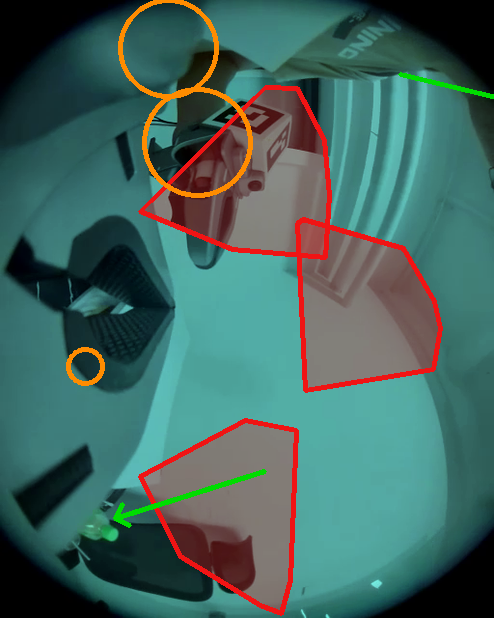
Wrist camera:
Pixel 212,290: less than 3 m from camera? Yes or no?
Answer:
yes
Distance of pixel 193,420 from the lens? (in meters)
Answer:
0.575 m
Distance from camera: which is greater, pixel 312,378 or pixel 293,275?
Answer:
pixel 293,275
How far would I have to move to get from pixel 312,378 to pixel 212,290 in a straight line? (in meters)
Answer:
0.984 m
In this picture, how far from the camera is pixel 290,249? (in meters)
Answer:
1.257 m
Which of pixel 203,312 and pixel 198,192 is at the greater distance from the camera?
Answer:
pixel 203,312
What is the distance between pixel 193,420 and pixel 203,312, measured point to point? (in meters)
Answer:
0.696 m
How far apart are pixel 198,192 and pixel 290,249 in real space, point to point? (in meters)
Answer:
1.303 m
